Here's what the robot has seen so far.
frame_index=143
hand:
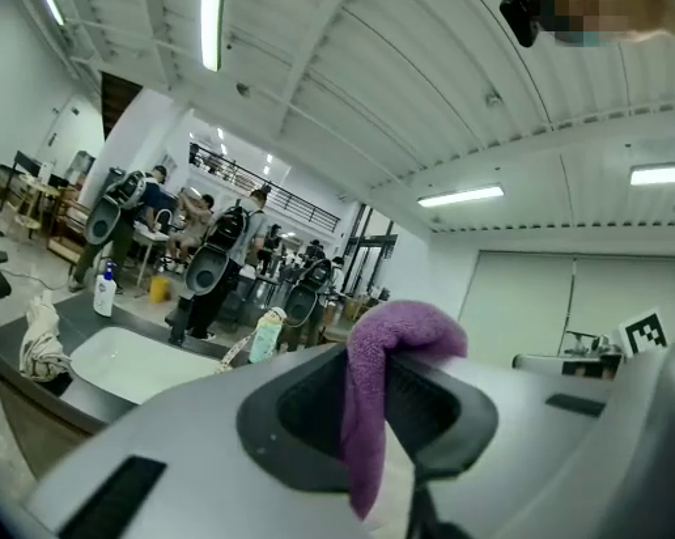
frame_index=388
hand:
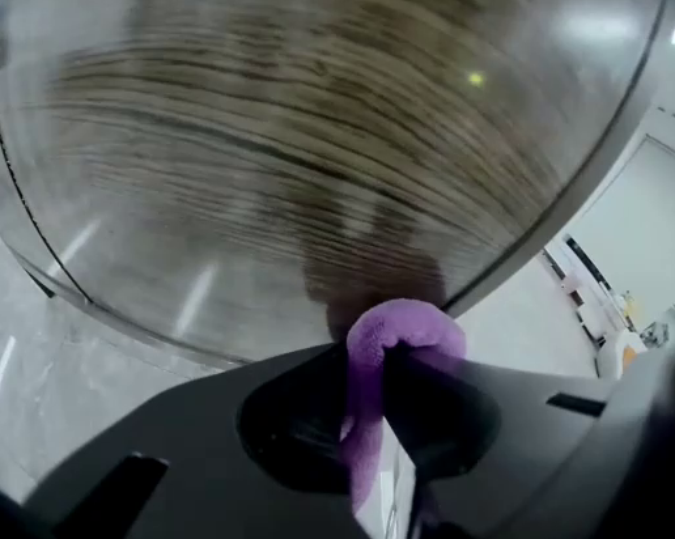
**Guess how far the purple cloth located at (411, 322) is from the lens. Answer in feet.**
Looks like 0.3 ft.

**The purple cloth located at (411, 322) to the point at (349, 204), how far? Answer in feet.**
I get 0.2 ft.

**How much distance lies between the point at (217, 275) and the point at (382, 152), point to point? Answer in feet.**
Close to 0.3 ft.

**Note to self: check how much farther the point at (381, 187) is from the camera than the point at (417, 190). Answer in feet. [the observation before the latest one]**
Looks like 1.6 ft.

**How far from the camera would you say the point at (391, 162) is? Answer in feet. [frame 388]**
The depth is 0.2 ft.

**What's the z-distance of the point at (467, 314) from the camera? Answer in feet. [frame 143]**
Looks like 10.3 ft.

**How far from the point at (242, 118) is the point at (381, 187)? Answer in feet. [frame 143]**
It comes to 8.1 ft.

